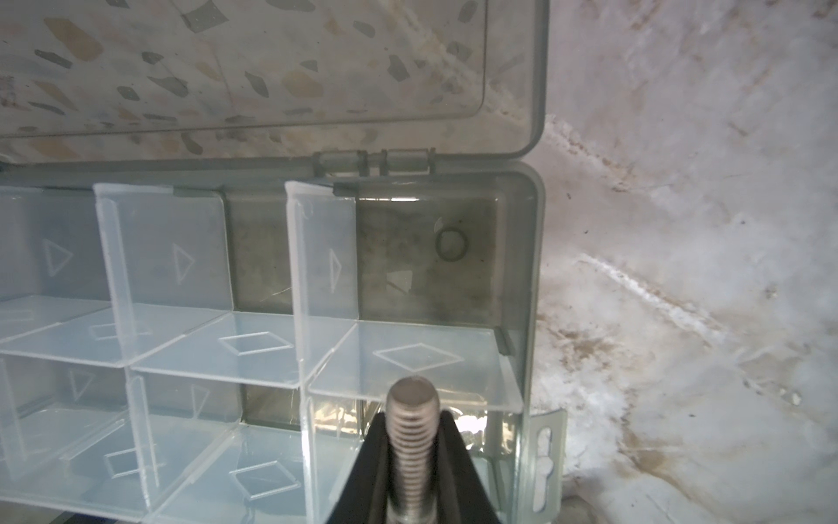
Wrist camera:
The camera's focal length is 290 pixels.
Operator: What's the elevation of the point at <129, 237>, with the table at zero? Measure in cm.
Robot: 5.2 cm.
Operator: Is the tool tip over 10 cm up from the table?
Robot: No.
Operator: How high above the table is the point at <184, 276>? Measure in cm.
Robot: 3.0 cm.
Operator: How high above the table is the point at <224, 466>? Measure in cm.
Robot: 1.9 cm.
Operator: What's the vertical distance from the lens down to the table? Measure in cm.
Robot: 14.1 cm.
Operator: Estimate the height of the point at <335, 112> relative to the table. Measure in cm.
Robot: 0.0 cm.
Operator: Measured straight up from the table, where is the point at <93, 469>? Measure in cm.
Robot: 3.5 cm.
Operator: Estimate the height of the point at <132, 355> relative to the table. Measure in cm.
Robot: 5.3 cm.
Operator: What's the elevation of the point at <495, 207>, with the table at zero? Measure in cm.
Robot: 0.0 cm.
